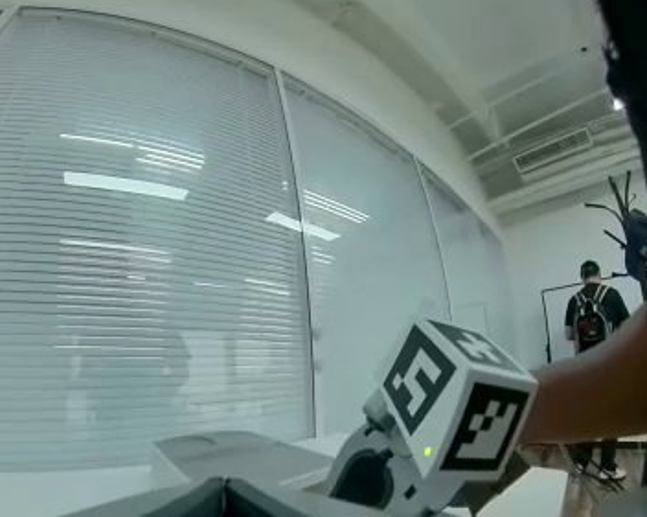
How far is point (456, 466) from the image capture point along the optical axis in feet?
0.45

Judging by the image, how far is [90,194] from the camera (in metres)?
0.51

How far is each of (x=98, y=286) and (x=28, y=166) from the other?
0.36 meters

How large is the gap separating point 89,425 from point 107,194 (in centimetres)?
54.0

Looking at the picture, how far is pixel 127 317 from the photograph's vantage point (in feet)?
1.56

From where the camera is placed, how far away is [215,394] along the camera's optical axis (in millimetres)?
554

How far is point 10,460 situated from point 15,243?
1.499 feet

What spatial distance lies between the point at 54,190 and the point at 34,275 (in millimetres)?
214

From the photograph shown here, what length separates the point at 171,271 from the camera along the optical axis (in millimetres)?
589

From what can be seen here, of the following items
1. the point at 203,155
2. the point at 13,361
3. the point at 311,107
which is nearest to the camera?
the point at 13,361

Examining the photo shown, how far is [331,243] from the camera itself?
102.4 cm

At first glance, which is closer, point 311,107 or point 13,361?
point 13,361

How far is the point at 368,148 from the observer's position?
5.015 ft

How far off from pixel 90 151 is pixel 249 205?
0.46m

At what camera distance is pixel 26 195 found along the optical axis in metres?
0.40

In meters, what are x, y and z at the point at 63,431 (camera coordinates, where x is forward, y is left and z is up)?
(0.293, 0.473, -0.308)

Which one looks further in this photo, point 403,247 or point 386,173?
point 386,173

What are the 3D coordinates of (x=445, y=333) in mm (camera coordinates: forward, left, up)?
(180, -80, -44)

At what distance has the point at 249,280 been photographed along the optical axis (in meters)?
0.73

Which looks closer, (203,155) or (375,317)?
(203,155)

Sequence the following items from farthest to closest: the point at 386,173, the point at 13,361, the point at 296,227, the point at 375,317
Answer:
1. the point at 386,173
2. the point at 375,317
3. the point at 296,227
4. the point at 13,361

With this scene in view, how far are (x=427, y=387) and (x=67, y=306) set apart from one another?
0.61m

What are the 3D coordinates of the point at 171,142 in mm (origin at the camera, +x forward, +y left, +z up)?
(725, 400, 357)
